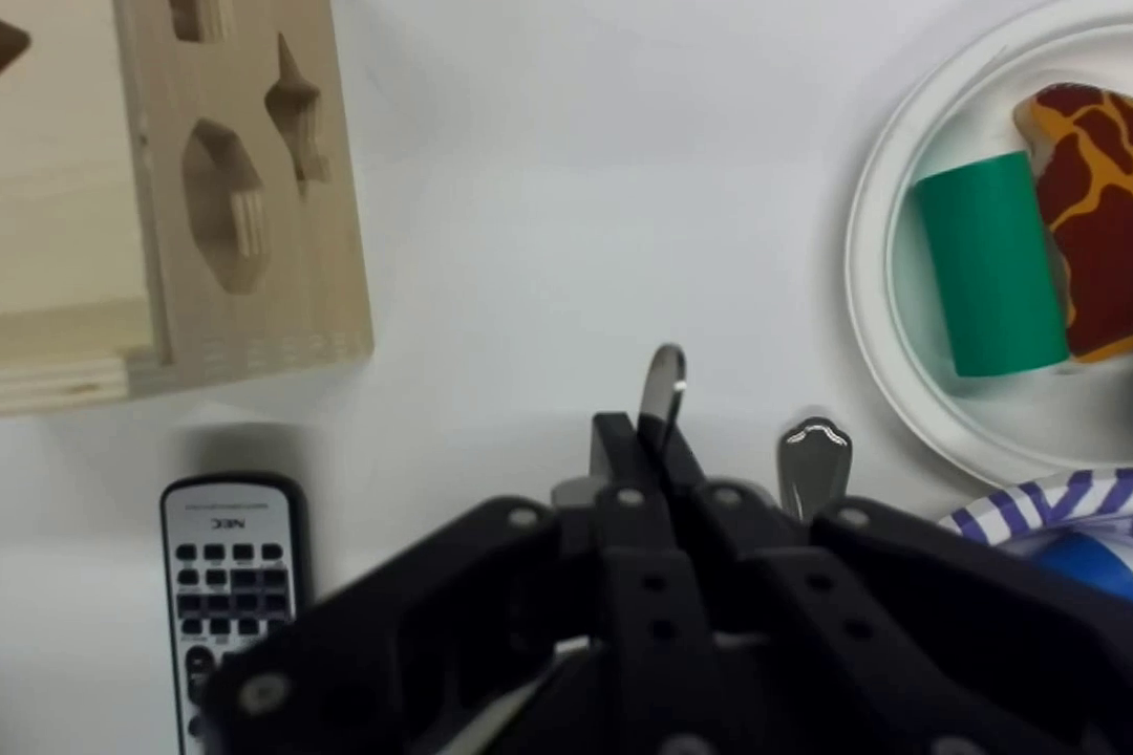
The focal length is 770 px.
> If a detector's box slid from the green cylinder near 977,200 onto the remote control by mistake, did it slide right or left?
Left.
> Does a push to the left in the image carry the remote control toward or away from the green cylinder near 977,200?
Away from.
